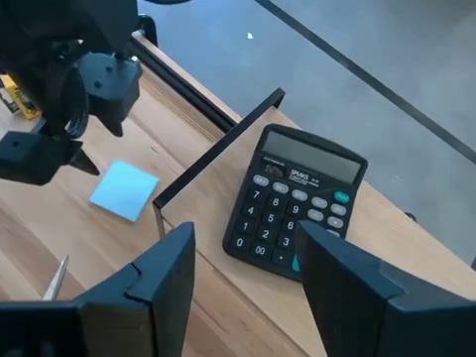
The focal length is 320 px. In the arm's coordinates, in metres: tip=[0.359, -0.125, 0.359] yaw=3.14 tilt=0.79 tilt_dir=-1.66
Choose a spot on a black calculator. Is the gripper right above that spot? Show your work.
Black calculator: at (296, 198)
Going straight down, the gripper lands at: (203, 302)
Offset right in the image ≈ 0.087 m
Offset up in the image ≈ 0.093 m
Image right, in the arm's axes = (cos(yaw), sin(yaw)) = (cos(3.14), sin(3.14)) = (-1.000, 0.002)
Image up, in the arm's axes = (-sin(yaw), cos(yaw)) = (-0.002, -1.000)
Move = offset right × image right + offset up × image up = 0.087 × (-1.000, 0.002) + 0.093 × (-0.002, -1.000) = (-0.087, -0.093) m
New position = tip + move = (0.359, -0.125) + (-0.087, -0.093) = (0.272, -0.218) m
Length of the move = √((-0.087)² + (-0.093)²) = 0.127 m
Lined up (within 0.02 m)? 0.127 ≥ 0.02, so no
